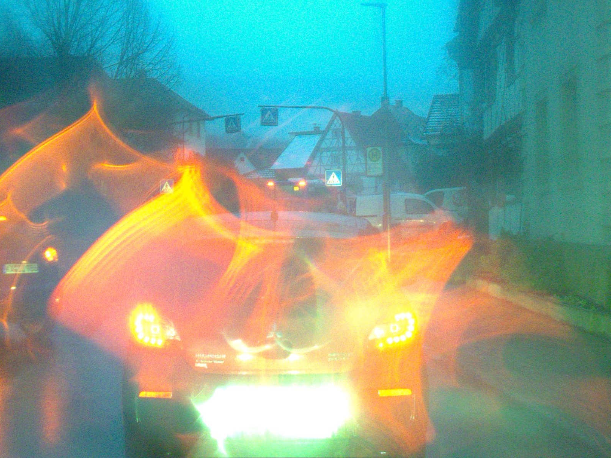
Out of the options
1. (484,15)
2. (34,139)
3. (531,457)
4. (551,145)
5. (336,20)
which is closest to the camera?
(336,20)

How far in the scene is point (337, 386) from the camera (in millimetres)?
6315

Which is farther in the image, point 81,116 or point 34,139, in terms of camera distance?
point 81,116

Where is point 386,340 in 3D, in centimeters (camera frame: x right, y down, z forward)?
(40, 55, 647)

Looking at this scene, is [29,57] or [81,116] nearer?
[29,57]

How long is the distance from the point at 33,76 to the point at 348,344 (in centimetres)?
3086

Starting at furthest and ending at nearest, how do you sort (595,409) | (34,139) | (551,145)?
(34,139), (551,145), (595,409)

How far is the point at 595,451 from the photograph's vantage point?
8.22m

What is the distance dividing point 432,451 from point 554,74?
1379 cm

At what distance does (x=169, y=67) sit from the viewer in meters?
47.5

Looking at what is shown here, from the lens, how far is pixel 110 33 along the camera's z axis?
45036 mm

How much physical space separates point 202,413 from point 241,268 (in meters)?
0.73

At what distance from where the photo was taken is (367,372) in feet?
20.9

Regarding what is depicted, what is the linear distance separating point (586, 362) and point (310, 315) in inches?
241

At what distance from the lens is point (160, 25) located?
45.3 meters

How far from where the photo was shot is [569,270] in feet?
58.0

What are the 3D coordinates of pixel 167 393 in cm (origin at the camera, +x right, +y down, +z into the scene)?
(-67, 79, 632)

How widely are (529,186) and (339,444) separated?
19.2 metres

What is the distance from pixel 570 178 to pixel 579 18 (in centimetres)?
229

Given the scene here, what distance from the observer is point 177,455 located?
6275 millimetres

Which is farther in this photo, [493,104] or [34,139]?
[34,139]

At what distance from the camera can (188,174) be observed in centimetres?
7019

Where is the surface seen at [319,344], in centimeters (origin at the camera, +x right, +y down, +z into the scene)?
(7, 56, 639)
